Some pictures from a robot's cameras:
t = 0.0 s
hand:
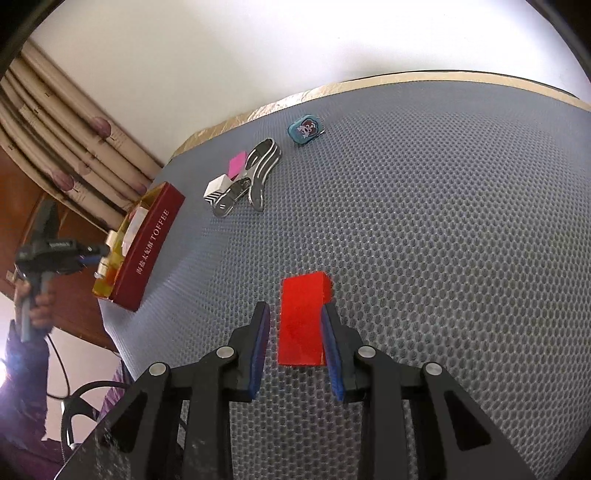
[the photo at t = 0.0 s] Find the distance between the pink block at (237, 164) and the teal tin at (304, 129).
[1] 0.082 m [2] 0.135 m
2
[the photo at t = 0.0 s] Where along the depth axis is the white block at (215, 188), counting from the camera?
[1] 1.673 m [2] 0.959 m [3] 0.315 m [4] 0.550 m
3
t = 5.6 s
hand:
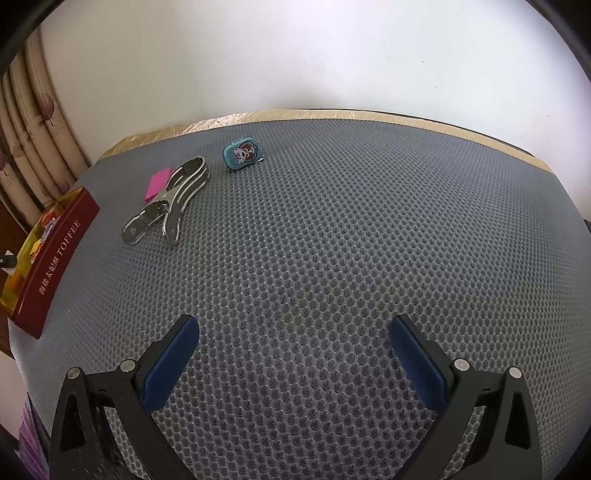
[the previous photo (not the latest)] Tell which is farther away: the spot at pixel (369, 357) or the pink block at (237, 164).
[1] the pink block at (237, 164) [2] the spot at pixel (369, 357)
1
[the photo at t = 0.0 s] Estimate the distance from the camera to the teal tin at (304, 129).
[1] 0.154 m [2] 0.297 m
2
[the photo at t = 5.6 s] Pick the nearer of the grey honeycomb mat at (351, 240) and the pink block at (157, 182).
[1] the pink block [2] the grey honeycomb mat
2
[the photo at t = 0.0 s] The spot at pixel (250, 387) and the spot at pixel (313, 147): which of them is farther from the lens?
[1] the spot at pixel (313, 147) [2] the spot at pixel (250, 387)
1
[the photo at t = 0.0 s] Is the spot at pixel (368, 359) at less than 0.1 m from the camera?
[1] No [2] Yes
2
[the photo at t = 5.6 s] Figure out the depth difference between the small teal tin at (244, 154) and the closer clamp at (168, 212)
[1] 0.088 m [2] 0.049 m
2
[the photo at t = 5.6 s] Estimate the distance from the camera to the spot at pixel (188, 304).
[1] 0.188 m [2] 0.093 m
1
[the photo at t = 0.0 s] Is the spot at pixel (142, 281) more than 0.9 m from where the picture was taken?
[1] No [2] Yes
1
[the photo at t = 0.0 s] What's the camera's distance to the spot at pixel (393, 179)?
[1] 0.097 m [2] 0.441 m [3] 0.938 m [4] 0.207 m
4
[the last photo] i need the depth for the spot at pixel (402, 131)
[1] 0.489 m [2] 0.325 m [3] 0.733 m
2
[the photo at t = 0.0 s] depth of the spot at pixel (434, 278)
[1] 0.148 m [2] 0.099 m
1
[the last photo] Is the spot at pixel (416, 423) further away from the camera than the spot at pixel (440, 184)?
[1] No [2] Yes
1
